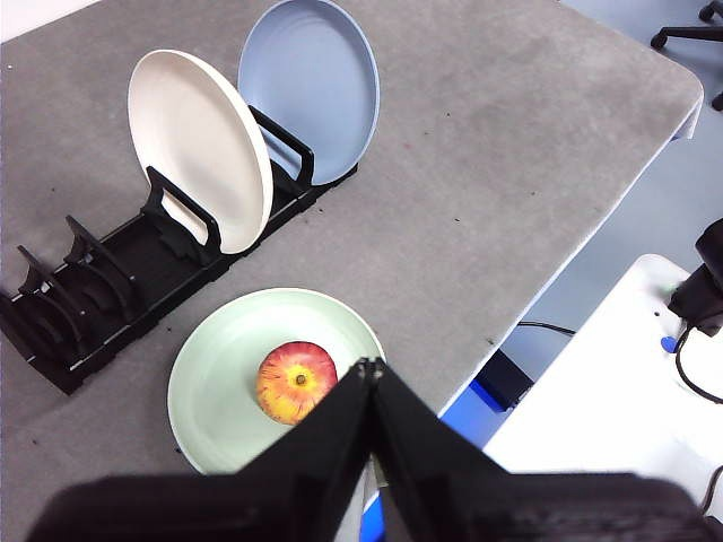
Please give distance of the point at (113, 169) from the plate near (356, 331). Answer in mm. 365 millimetres.
